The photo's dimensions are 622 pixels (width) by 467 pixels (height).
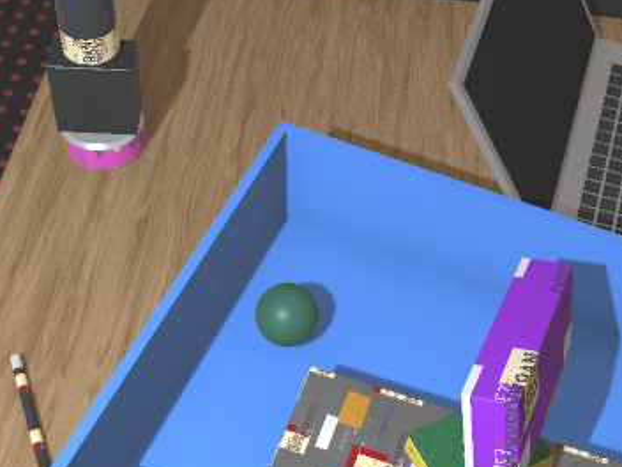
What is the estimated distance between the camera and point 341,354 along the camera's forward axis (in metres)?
0.95

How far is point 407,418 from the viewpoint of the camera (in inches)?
33.44

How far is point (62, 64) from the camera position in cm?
101.4

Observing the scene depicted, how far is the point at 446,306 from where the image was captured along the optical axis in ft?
3.27

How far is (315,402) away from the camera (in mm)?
855

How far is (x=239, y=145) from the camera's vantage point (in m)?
1.12

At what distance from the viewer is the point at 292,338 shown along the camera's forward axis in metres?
0.93

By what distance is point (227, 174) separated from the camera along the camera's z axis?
43.17 inches
